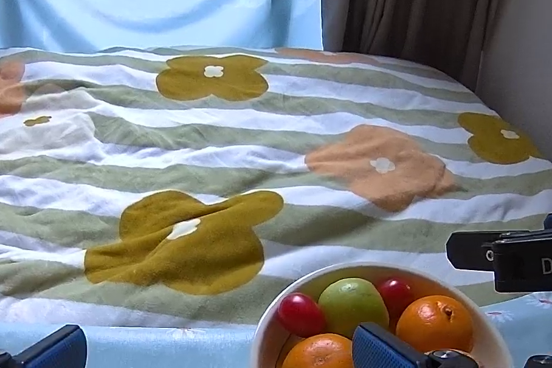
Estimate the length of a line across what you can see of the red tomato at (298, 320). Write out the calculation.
Physical span ≈ 2.8 cm
Opposite edges: (288, 331), (316, 303)
Apparent span = √((316 − 288)² + (331 − 303)²) = 40 px
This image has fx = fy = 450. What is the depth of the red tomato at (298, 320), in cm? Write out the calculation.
Distance from the camera = focal length × physical span / apparent span = 450 × 2.8 / 40 = 31.5 cm
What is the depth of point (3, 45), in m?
1.412
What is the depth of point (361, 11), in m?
1.317
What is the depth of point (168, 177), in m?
0.799
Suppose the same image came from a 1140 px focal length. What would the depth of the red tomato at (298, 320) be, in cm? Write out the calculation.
Distance from the camera = focal length × physical span / apparent span = 1140 × 2.8 / 40 = 79.8 cm
